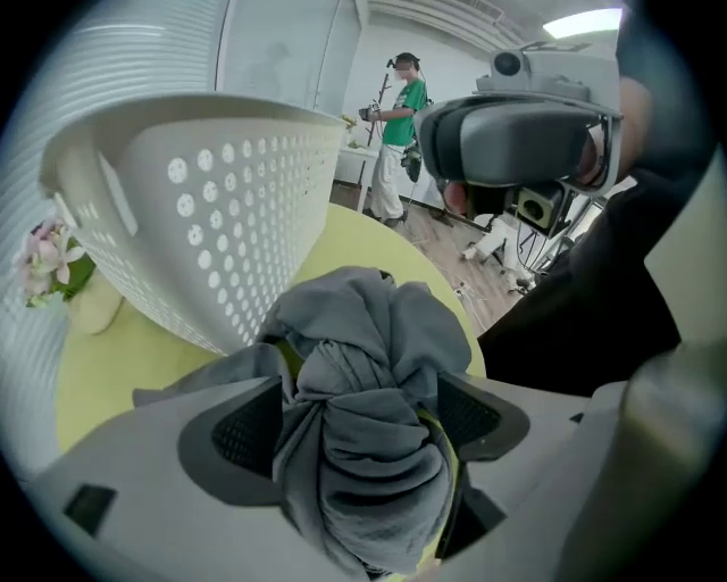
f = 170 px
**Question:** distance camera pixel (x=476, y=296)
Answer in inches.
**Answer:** 61.8 in.

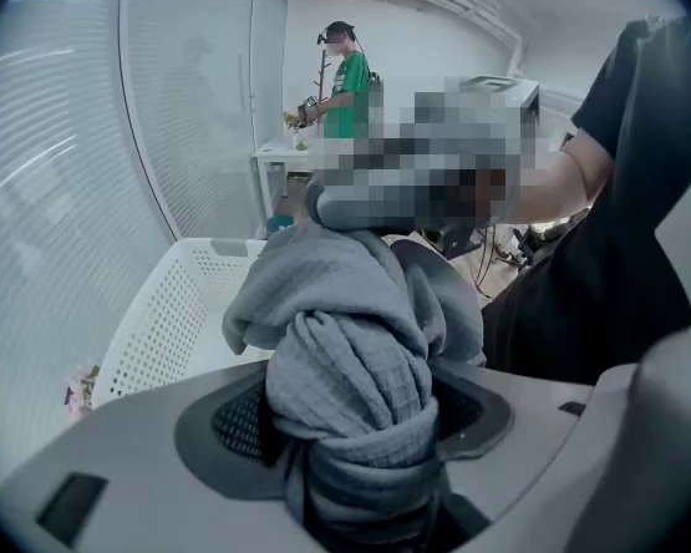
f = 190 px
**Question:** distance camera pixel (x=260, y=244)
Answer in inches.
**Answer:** 13.2 in.

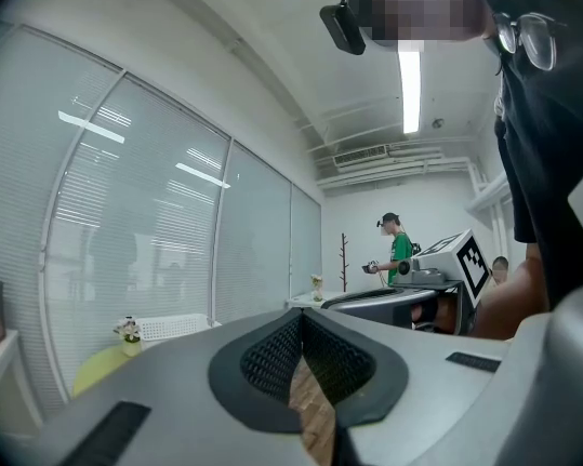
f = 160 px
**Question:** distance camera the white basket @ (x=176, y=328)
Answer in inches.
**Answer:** 26.3 in.

